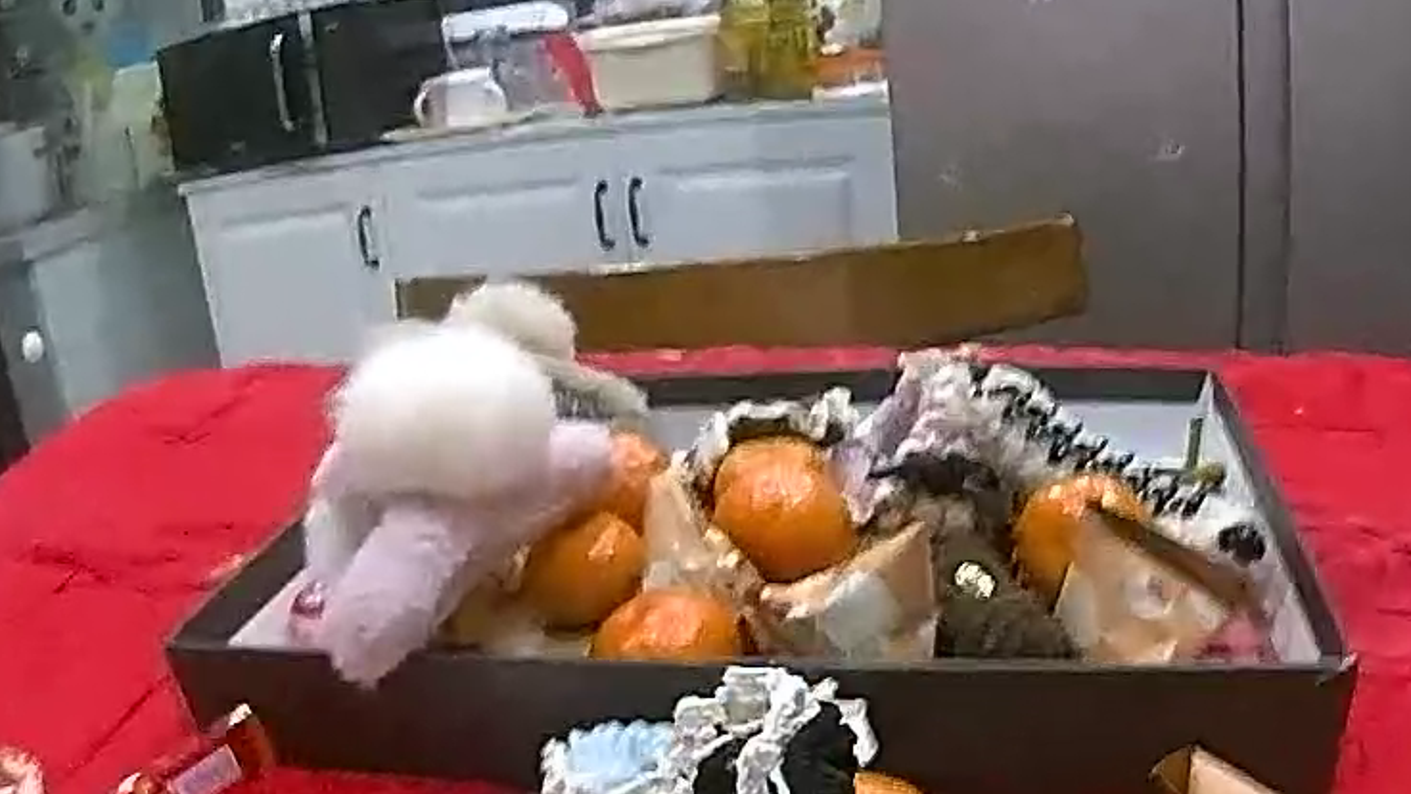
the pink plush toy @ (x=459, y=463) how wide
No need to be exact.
For the pink plush toy @ (x=459, y=463), the width is 2 inches.
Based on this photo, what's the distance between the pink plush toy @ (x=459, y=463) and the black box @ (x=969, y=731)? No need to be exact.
The 3D distance between the pink plush toy @ (x=459, y=463) and the black box @ (x=969, y=731) comes to 5 inches.
